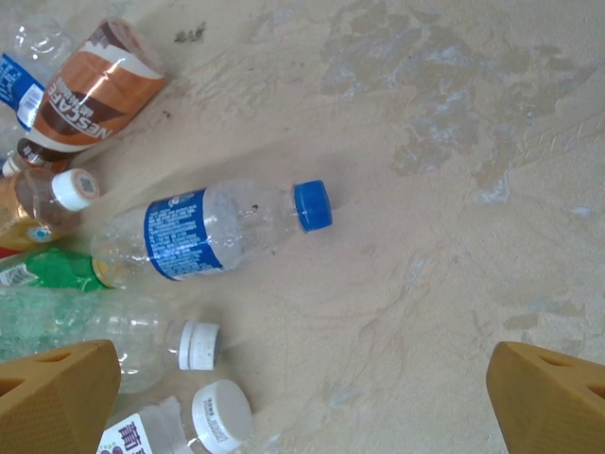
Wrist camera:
Work out how far the brown bottle at column 95, row 80 is from the camera's viewpoint. Use a full sentence.
Answer:
The brown bottle at column 95, row 80 has a depth from the camera of 26.8 centimetres.
Which one is farther, camera-wise: pixel column 76, row 103 or pixel column 512, row 121? Use a full sentence.
Answer:
Of pixel column 76, row 103 and pixel column 512, row 121, the more distant from the viewpoint is pixel column 76, row 103.
Say which is more distant from the camera: pixel column 174, row 219 or pixel column 293, row 143. Use a full sentence.
Answer:
In this photo, of pixel column 174, row 219 and pixel column 293, row 143, the more distant one is pixel column 293, row 143.
Checking: how far is pixel column 62, row 228 from the brown bottle at column 95, row 80? Use a full sentence.
Answer:
The segment joining pixel column 62, row 228 and the brown bottle at column 95, row 80 has a length of 11.8 centimetres.
What's the camera depth reading for pixel column 48, row 45? Use a full sentence.
Answer:
As far as I can tell, pixel column 48, row 45 is 30.7 centimetres from the camera.
I need to know if pixel column 89, row 416 is closer than 4 centimetres to the camera. Yes or no?
Answer:
No
